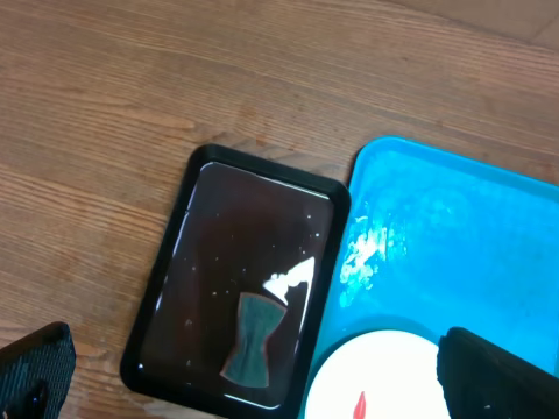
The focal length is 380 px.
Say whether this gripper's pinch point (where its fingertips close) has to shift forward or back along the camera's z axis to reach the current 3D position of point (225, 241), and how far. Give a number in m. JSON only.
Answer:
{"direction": "forward", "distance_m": 0.340}

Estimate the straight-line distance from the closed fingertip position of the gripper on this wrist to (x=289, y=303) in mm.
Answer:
343

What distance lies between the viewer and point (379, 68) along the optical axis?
50.7 cm

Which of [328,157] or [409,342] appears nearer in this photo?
[409,342]

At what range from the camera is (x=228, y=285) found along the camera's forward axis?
426mm

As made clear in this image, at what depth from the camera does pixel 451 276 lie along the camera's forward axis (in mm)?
460

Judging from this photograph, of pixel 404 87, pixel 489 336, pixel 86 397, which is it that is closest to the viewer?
pixel 86 397

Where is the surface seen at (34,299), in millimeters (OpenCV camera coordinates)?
(-271, 100, 400)

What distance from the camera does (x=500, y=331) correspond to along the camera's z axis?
45.3 centimetres

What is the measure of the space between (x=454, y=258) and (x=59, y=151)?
490 mm

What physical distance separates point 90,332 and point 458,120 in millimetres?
517

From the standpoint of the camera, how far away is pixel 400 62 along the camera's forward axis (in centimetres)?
51.3

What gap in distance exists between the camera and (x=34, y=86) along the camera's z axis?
44.8 centimetres

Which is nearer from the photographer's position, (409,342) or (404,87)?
(409,342)

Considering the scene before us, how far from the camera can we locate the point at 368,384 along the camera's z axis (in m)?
0.420

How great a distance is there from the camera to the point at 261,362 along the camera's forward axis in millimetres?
413

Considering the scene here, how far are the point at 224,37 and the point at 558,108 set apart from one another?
45.7 cm

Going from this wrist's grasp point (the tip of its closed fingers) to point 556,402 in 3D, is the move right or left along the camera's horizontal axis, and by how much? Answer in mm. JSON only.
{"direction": "right", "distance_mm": 51}

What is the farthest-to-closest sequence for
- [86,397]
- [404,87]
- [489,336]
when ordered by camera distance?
[404,87] > [489,336] > [86,397]

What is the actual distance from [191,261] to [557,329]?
437 millimetres

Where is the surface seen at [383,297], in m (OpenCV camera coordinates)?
(0.120, 0.102, 0.447)

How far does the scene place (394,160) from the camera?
481 mm

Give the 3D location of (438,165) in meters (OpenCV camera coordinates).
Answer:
(0.199, -0.055, 0.487)

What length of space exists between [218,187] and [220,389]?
0.224m

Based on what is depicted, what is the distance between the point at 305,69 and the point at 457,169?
0.231 metres

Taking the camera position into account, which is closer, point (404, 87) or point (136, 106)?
point (136, 106)

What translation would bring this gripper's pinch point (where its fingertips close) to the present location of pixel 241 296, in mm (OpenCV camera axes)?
(-37, 64, 330)
